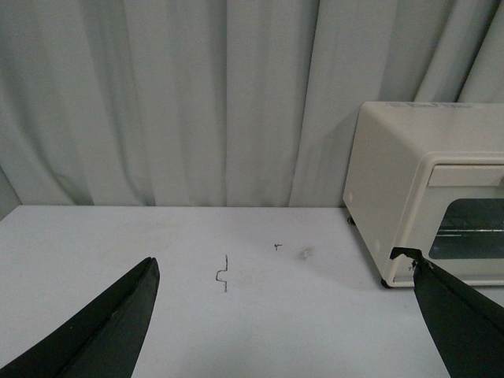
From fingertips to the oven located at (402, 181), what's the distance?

30.0 centimeters

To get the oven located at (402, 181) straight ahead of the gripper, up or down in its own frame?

down

